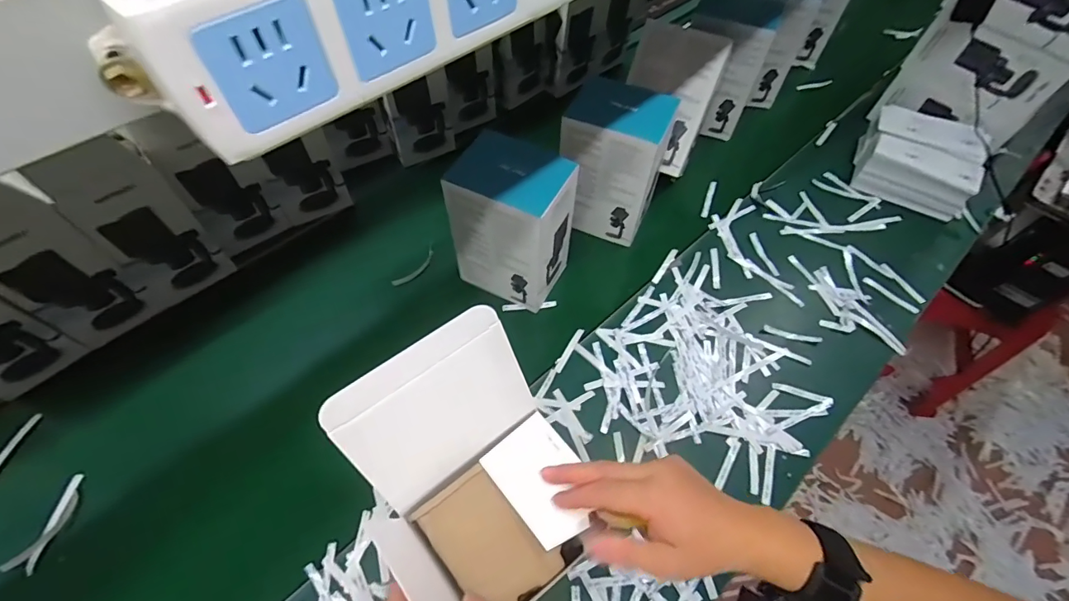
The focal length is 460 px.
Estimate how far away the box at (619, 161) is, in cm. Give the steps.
Edge pixels: (632, 85), (585, 233)
Actual size ~ 26.0 cm
Size in the image = sqrt((632 - 585)**2 + (233 - 85)**2) = 155 px
Distance from the camera = focal length * actual size / size in the image = 460 * 26.0 / 155 = 77.2 cm
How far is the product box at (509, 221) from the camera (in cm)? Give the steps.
Edge pixels: (510, 136), (510, 302)
Actual size ~ 25.3 cm
Size in the image = 302 - 136 = 166 px
Distance from the camera = focal length * actual size / size in the image = 460 * 25.3 / 166 = 70.1 cm
